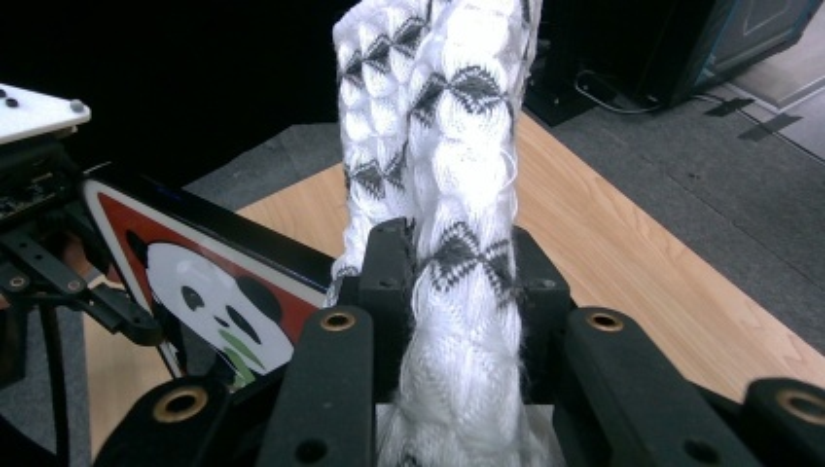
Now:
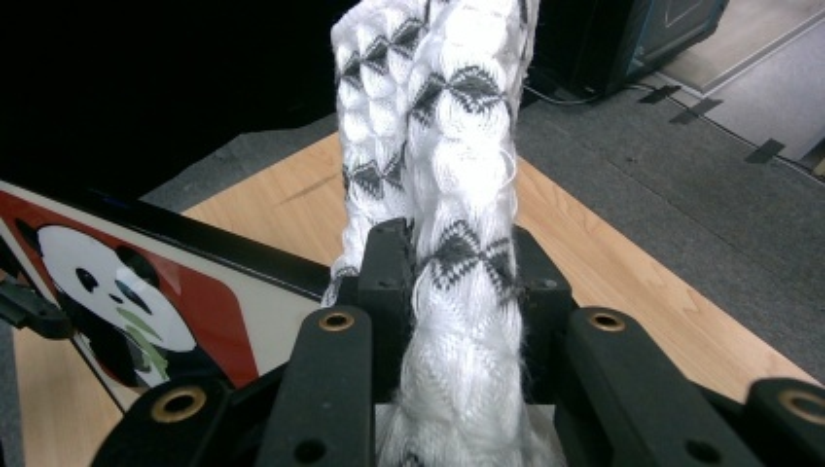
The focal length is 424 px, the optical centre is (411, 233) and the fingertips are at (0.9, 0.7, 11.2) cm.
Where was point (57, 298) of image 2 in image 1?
[151, 306]
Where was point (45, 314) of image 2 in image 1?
[139, 321]
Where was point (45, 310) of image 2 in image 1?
[139, 317]
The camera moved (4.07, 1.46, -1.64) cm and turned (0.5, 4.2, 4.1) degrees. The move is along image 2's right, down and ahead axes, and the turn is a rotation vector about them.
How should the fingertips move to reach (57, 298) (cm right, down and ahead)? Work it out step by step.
Same point in image 1: (151, 306)
Lens distortion: small
With the camera's turn undone = (151, 306) rotated by (-0.5, -4.2, -4.1) degrees = (112, 334)
Parallax in x = 112 - 57 = 55 px
Pixels from centre = 112 - 411 = -299 px
Depth = (focal length * move right - pixels from centre * move ahead) / parallax = (424 * 4.07 - (-299) * (-1.64)) / 55 = (1725.68 - 490.36) / 55 = 1235.32 / 55 = 22.5 cm
Right of the camera ~ -19.0 cm
Down from the camera ~ 3.5 cm
From the fingertips = (right, down, depth) - fingertips = (-19.0, 3.5, 22.5) - (0.9, 0.7, 11.2) = (-19.9, 2.8, 11.3) cm
Would closing now pinch that exact spot? no
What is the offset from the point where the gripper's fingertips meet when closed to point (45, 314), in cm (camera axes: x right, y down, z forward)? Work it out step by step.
Same point in image 1: (139, 321)
Lens distortion: small
With the camera's turn undone = (139, 321) rotated by (-0.5, -4.2, -4.1) degrees = (100, 351)
Parallax in x = 100 - 45 = 55 px
Pixels from centre = 100 - 411 = -311 px
Depth = (focal length * move right - pixels from centre * move ahead) / parallax = (424 * 4.07 - (-311) * (-1.64)) / 55 = (1725.68 - 510.04) / 55 = 1215.64 / 55 = 22.1 cm
Right of the camera = (x - centre x) * depth / focal length = (45 - 411) * 22.1 / 424 = -19.1 cm
Down from the camera = (y - centre y) * depth / focal length = (314 - 233) * 22.1 / 424 = 4.2 cm
From the fingertips = (right, down, depth) - fingertips = (-19.1, 4.2, 22.1) - (0.9, 0.7, 11.2) = (-20.0, 3.5, 10.9) cm
Would closing now pinch that exact spot? no
